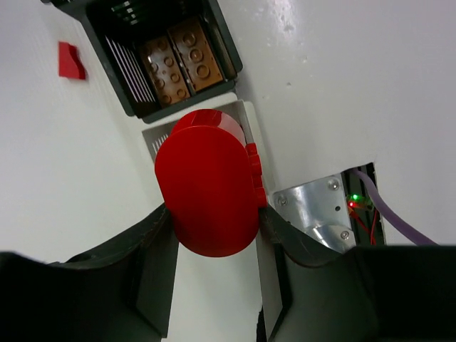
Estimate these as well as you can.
Rotate the picture 90 degrees clockwise: which edge, bottom or top, is the wedge now closer to?
top

If you swept your eyes up from the bottom edge of the picture, which of the large rounded red lego at (206,189) or the wedge would you come to first?
the large rounded red lego

If the camera may only move in a straight line, which of the large rounded red lego at (206,189) or the wedge is the longer trip to bump?
the wedge

Would the wedge need a longer hook than the large rounded red lego at (206,189) to pull it in to the camera?
yes

In image pixels, stepping by dx = x of the large rounded red lego at (206,189) minus x of the wedge moves you which way, left or right?
right

